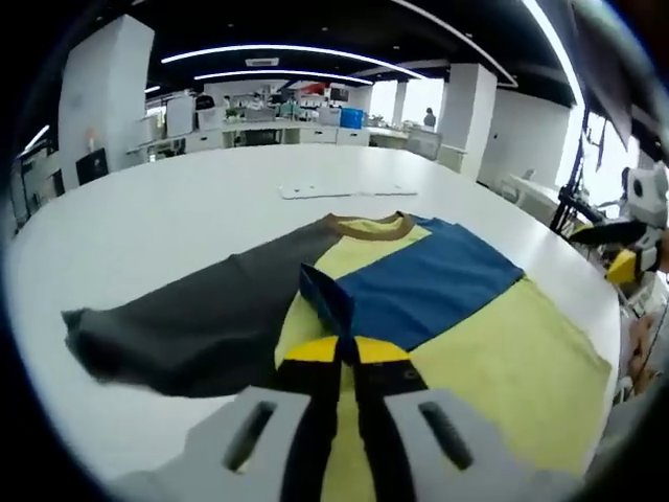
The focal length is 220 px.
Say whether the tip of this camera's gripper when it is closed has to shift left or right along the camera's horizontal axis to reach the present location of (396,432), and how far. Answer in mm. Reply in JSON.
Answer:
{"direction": "right", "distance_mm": 18}

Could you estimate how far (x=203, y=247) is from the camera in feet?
0.751

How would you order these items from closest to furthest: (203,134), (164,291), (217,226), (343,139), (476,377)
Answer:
1. (476,377)
2. (164,291)
3. (217,226)
4. (203,134)
5. (343,139)

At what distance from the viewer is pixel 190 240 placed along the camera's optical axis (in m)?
0.237

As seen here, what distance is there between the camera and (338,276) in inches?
8.35

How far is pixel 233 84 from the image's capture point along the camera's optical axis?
170.90 inches

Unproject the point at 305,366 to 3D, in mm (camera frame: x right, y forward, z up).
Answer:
(-17, 86, -52)

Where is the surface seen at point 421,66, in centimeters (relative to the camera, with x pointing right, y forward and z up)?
(184.3, 369.5, 427.5)

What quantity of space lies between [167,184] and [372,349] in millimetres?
580

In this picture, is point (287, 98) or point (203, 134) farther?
point (287, 98)

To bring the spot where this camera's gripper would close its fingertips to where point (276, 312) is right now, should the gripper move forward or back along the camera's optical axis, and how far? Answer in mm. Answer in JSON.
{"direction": "forward", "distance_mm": 44}

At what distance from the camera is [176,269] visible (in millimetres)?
190

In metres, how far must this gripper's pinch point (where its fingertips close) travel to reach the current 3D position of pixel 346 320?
0.016

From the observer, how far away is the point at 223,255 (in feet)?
0.727

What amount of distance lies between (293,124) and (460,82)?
3366 millimetres

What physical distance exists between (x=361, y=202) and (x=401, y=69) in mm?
5796

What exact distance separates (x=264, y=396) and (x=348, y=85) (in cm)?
762.8

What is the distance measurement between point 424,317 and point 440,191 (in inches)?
17.23

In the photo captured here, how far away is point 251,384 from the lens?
4.54 inches

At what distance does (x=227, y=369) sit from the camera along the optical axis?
11.9 cm

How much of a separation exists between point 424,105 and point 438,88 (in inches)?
24.28

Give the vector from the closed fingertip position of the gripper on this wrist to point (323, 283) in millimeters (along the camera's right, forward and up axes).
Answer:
(-12, 30, 24)

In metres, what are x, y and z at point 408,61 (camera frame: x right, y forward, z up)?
(1.528, 3.714, 4.420)

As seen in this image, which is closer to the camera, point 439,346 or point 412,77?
point 439,346

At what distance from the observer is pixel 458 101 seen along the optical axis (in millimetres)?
3107

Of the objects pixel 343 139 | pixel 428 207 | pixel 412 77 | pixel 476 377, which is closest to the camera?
pixel 476 377

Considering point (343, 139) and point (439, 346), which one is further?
point (343, 139)
